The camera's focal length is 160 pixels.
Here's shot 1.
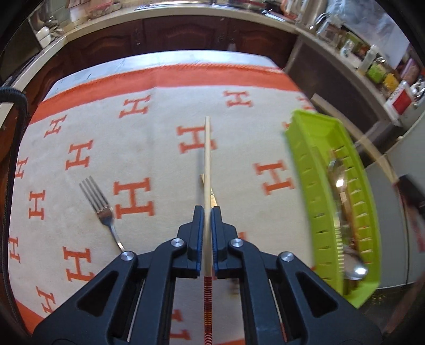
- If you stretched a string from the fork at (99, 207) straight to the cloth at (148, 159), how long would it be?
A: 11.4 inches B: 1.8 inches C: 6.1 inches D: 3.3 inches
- D
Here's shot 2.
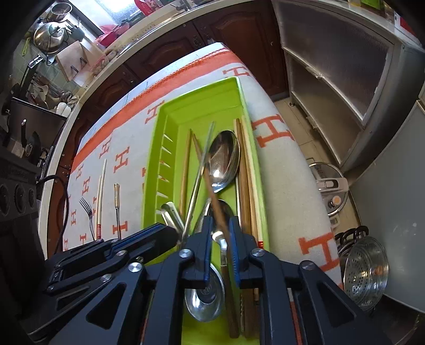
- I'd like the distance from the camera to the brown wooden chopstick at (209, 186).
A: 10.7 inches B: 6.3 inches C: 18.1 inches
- B
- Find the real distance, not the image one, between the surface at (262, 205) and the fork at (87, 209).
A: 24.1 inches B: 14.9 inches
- B
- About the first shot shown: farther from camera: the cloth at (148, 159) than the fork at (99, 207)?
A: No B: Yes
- B
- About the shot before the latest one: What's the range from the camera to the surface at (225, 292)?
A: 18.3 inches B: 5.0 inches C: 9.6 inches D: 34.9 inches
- B
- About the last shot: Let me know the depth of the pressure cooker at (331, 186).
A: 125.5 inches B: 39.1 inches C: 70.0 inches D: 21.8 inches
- D
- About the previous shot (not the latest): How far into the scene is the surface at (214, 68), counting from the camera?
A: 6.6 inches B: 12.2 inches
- B
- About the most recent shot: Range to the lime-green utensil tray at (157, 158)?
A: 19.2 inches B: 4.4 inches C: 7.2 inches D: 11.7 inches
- C
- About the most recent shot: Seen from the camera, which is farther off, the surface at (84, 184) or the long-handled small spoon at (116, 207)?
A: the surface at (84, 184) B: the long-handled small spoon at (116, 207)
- A
